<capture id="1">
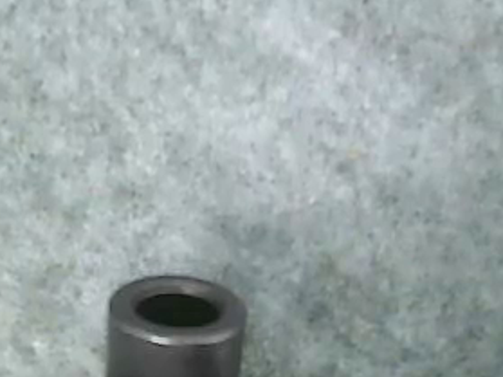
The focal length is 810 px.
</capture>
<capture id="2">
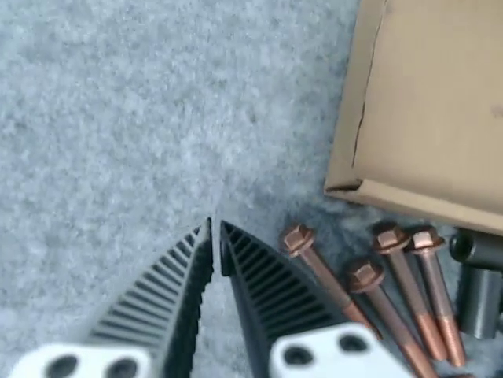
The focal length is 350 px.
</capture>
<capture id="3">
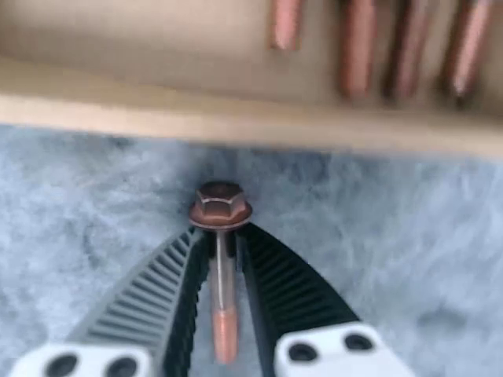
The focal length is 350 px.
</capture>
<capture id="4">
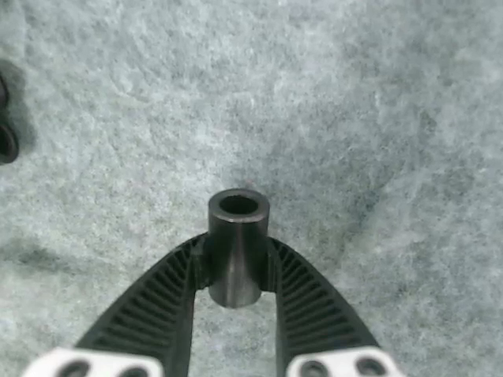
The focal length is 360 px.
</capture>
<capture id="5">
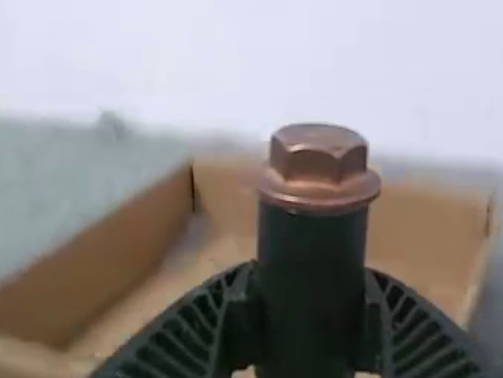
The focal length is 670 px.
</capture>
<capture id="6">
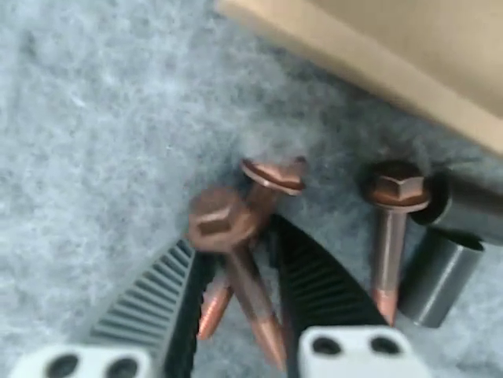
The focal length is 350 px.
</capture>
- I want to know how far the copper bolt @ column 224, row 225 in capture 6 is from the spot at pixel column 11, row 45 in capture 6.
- 7.1 cm.
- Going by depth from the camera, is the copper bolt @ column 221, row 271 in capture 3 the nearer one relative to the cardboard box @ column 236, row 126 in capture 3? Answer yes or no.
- No.
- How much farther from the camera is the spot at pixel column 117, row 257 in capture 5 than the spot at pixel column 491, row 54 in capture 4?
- 16.6 cm.
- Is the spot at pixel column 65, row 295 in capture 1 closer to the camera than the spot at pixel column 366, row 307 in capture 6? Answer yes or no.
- No.
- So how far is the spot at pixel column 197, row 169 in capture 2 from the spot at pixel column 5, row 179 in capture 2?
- 8.5 cm.
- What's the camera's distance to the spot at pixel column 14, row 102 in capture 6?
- 9.4 cm.
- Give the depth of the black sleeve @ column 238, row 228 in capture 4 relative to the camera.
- 10.6 cm.
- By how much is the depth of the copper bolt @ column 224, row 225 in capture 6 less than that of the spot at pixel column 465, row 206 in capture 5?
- 17.6 cm.
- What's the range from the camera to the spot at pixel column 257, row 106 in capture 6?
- 10.3 cm.
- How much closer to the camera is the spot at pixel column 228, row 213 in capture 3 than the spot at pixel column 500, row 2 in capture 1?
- 3.8 cm.
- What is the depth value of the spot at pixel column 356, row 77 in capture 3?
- 11.1 cm.
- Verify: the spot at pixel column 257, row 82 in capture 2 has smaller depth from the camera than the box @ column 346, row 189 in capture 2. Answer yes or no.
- No.
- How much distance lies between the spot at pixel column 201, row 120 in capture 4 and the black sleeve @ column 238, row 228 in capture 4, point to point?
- 5.4 cm.
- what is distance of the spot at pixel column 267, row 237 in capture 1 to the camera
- 14.2 cm.
